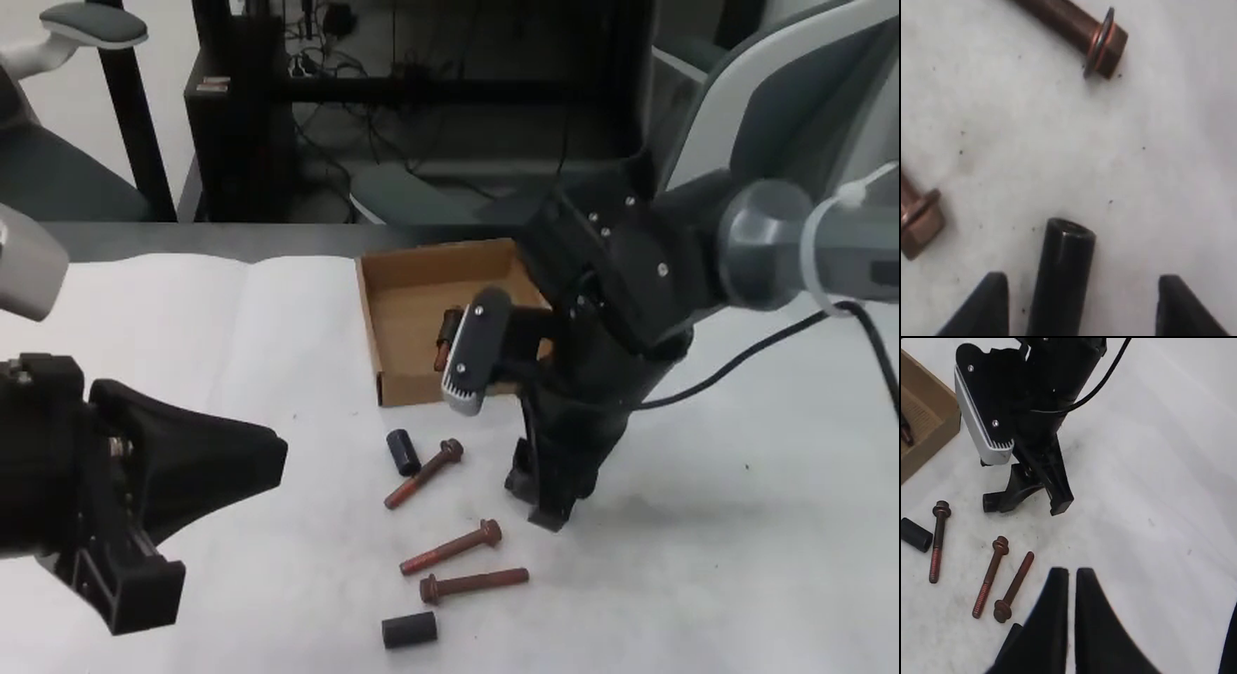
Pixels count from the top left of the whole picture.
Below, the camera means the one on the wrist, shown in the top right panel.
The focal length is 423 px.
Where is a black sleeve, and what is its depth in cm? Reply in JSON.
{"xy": [1061, 289], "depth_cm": 13.1}
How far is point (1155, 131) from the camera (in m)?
0.150
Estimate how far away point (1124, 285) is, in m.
0.148
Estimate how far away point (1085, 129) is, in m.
0.147
